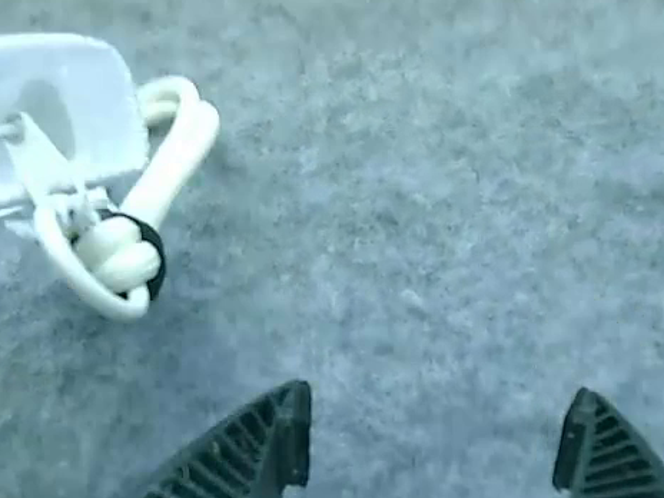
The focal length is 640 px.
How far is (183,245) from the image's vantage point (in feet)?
0.61

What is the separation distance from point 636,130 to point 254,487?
137 millimetres

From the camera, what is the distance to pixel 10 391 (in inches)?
7.06

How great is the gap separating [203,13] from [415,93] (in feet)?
0.27

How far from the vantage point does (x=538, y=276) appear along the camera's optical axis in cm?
16.0

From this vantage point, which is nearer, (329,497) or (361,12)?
(329,497)

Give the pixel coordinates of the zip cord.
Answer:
(135, 219)

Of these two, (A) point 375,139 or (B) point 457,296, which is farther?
(A) point 375,139

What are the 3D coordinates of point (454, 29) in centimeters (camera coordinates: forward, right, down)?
(19.9, 3.7, -6.7)

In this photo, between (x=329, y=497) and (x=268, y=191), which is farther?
(x=268, y=191)

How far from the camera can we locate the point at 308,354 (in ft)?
0.54

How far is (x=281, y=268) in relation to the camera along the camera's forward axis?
0.18m

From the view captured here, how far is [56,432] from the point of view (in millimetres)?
171

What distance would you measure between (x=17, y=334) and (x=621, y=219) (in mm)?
167

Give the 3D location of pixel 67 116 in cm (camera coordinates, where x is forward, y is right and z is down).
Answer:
(13.4, -5.3, -2.7)

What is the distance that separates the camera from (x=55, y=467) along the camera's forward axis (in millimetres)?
167

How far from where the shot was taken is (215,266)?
18.2 cm

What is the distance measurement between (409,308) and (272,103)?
81mm
